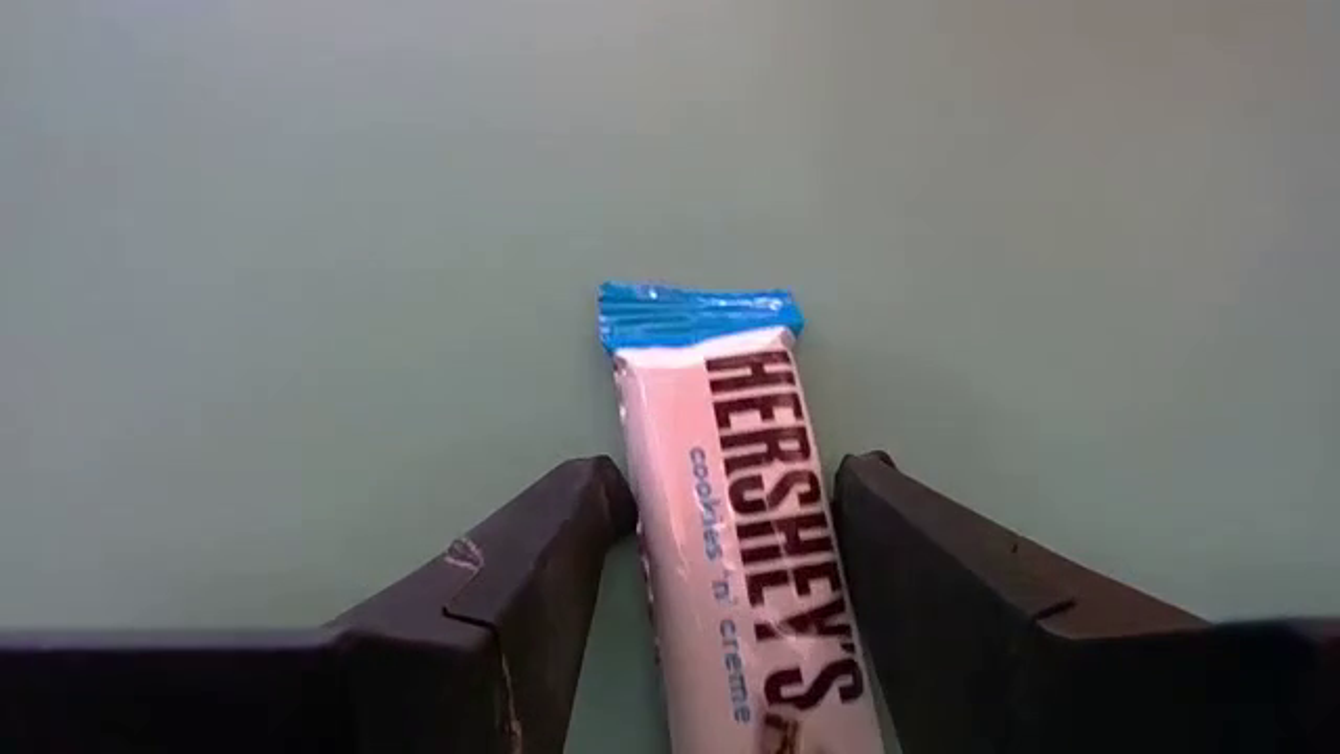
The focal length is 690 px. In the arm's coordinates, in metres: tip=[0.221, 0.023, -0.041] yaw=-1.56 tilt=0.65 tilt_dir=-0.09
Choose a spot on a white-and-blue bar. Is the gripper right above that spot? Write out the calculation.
White-and-blue bar: at (721, 547)
Where the gripper would land: (733, 493)
Error right in the picture: about -0.003 m
Error up in the picture: about -0.009 m
Picture right, in the arm's axes = (cos(yaw), sin(yaw)) = (cos(-1.56), sin(-1.56)) = (0.011, -1.000)
Picture up, in the arm's axes = (-sin(yaw), cos(yaw)) = (1.000, 0.011)
Move = error right * picture right + error up * picture up = -0.003 * (0.011, -1.000) + (-0.009) * (1.000, 0.011) = (-0.009, 0.003) m
Goal = tip + move = (0.221, 0.023) + (-0.009, 0.003) = (0.212, 0.026) m
Length of the move = sqrt((-0.009)^2 + 0.003^2) = 0.009 m
Lined up (within 0.02 m)? 0.009 < 0.02, so yes
